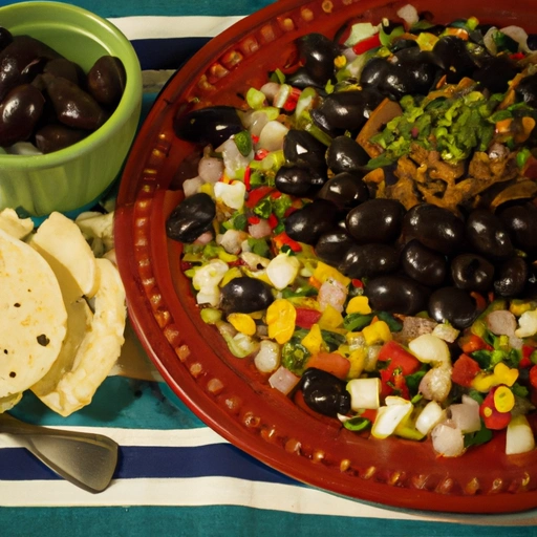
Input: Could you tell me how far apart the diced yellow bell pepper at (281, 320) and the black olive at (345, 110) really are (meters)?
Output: 0.078 m
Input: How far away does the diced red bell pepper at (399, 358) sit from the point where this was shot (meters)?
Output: 0.376 m
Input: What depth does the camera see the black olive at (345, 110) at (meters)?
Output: 0.400 m
